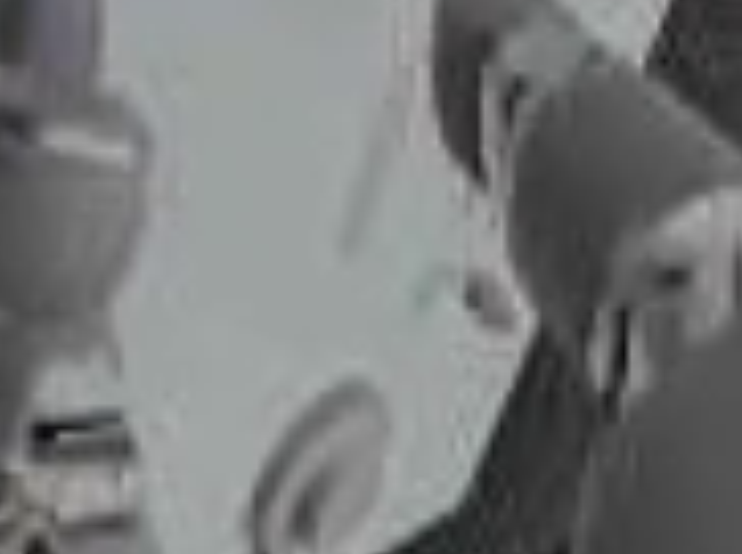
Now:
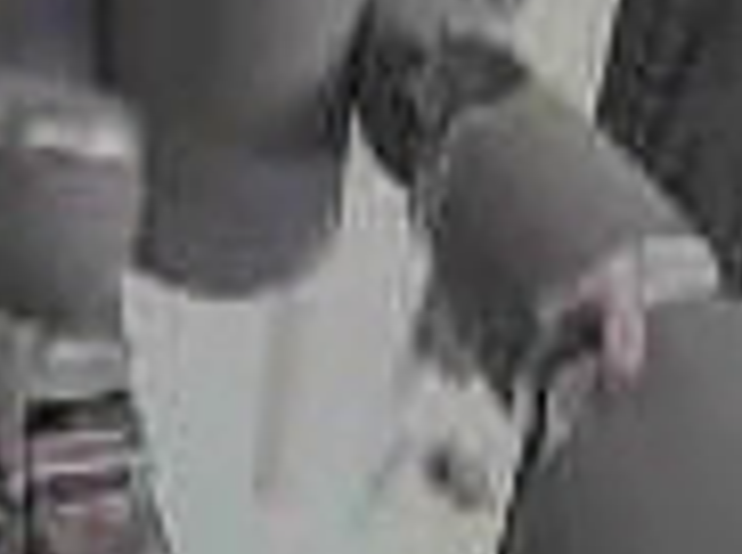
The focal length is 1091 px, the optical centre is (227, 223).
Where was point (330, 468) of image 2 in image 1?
[389, 259]
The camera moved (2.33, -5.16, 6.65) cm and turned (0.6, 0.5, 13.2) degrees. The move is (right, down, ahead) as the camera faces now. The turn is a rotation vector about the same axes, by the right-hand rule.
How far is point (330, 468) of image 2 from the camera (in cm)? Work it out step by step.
Same point in image 1: (389, 259)
Lens distortion: too large to triangulate
Estimated depth ≈ 27.7 cm
